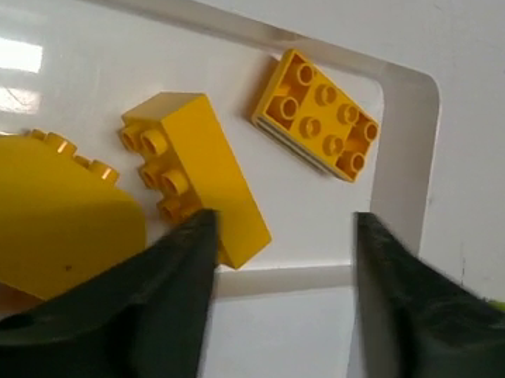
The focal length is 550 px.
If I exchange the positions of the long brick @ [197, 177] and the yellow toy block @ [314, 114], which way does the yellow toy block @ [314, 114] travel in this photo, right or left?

left

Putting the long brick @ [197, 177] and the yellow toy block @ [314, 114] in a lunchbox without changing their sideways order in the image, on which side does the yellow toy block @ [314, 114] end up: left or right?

right

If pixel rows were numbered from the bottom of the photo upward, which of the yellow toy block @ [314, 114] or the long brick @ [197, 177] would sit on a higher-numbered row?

the yellow toy block

